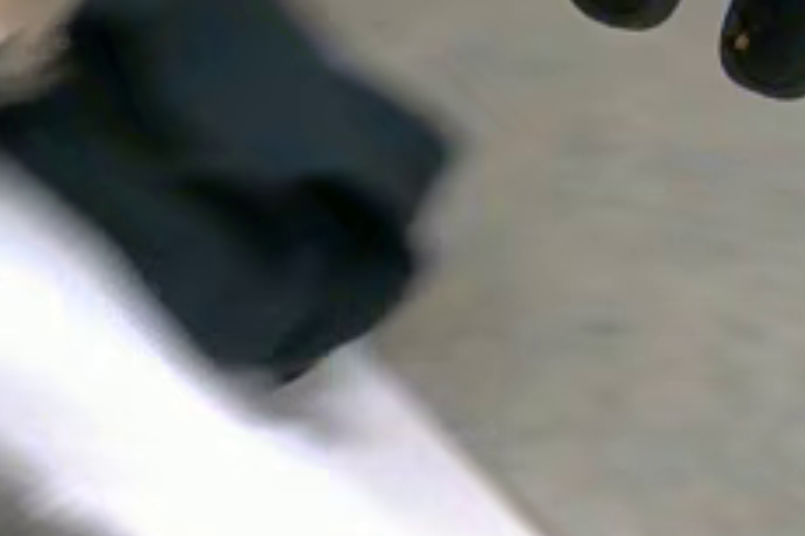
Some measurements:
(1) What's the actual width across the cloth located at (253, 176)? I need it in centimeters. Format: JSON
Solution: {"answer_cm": 17.2}
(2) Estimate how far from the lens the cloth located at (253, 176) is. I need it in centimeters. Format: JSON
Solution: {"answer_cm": 56.4}
